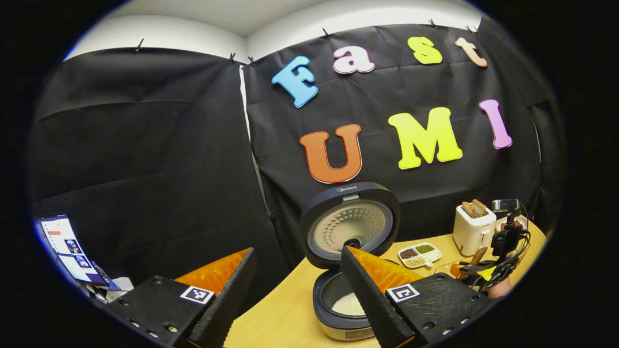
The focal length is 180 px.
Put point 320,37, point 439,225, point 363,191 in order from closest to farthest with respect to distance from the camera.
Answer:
point 363,191
point 439,225
point 320,37

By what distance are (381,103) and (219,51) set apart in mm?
1458

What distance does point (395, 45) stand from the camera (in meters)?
0.689

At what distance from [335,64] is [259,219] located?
3.522 feet

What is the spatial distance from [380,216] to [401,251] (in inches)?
12.86

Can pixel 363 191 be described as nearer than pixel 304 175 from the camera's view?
Yes

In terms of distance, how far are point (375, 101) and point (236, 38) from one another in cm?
170.3

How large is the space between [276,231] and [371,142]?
789mm

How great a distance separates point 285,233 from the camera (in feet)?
3.368

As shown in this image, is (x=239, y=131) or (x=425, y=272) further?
(x=239, y=131)

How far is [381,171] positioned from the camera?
771 mm

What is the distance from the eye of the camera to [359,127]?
0.819 meters

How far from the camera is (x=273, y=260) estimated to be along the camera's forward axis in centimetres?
96.6

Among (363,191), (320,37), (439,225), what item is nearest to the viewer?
(363,191)

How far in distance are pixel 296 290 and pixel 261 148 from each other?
83.3 cm

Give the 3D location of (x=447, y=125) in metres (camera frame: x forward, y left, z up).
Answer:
(0.638, -0.649, 0.250)

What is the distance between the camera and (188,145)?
2.253 feet

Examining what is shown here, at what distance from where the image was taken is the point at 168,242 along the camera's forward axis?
20.96 inches

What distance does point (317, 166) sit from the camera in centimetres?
90.6

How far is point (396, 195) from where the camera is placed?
73.3 cm

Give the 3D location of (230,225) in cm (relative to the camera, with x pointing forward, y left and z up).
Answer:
(80.6, 39.0, -29.1)

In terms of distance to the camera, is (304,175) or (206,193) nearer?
(206,193)

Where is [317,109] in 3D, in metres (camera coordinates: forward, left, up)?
(0.892, -0.044, 0.380)
